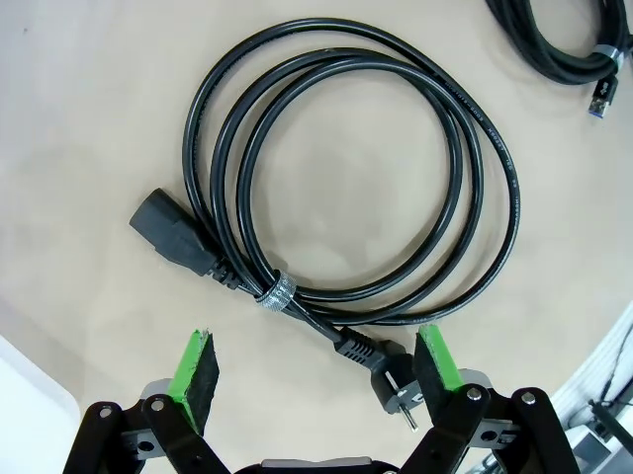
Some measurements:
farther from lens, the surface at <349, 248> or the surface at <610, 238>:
the surface at <610, 238>
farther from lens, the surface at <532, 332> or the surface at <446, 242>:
the surface at <532, 332>
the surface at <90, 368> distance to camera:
192 mm
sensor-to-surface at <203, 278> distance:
183 mm
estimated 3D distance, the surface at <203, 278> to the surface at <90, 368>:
108 mm
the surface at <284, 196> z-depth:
174 mm
